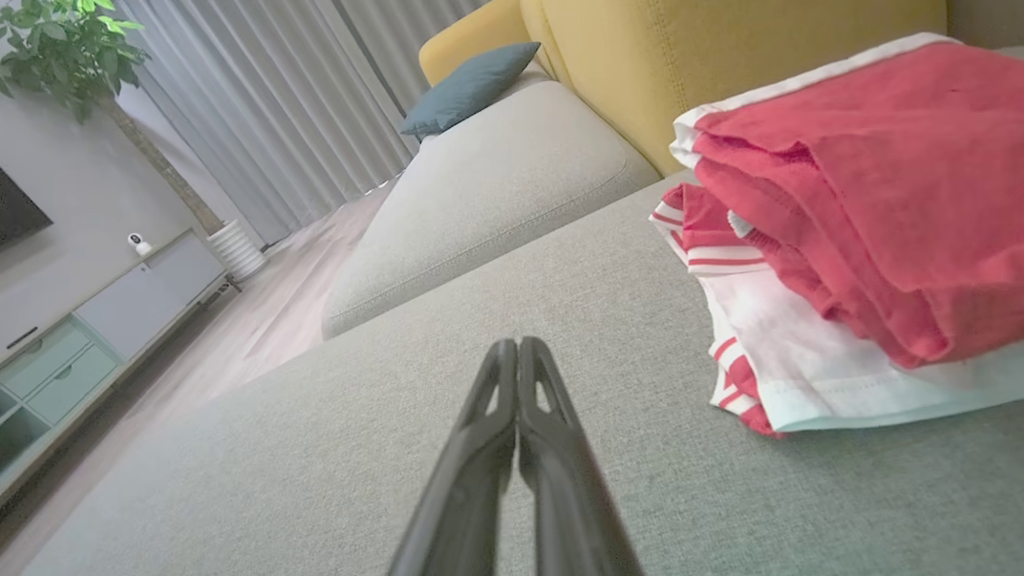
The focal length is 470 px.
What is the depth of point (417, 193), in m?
0.932
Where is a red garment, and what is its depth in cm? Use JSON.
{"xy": [921, 176], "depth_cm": 14.1}
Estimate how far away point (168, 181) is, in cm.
314.2
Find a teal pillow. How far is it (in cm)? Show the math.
Position in the image: (484, 75)
Endpoints: (413, 135), (526, 43)
Span in pixels = √((526 - 413)² + (135 - 43)²) = 146 px
True span ≈ 53.1 cm
Distance = focal length · true span / span in pixels = 470 · 53.1 / 146 = 170.9 cm
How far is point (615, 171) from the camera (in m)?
0.634
